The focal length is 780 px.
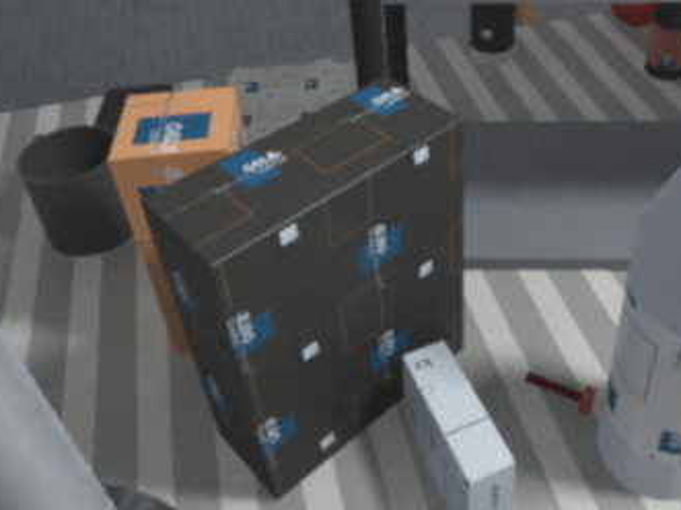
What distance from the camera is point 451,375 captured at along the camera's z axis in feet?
1.535

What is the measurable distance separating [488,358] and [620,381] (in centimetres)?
13.6

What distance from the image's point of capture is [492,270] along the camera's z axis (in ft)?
2.043

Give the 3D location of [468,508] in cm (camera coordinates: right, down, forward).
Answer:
(7.1, 13.8, 43.8)

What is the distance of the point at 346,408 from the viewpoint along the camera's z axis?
50.4 centimetres

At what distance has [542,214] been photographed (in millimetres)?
643

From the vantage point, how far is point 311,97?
0.809 meters

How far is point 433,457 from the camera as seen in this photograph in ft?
1.592

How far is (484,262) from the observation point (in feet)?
2.025

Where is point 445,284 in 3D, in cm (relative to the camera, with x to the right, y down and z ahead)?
(6.9, 2.0, 50.8)

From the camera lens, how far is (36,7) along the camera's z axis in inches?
95.58

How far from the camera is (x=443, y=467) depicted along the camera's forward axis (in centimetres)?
46.6

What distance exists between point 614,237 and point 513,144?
0.486 feet

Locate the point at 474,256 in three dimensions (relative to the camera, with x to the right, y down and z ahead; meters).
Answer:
(0.107, 0.001, 0.618)
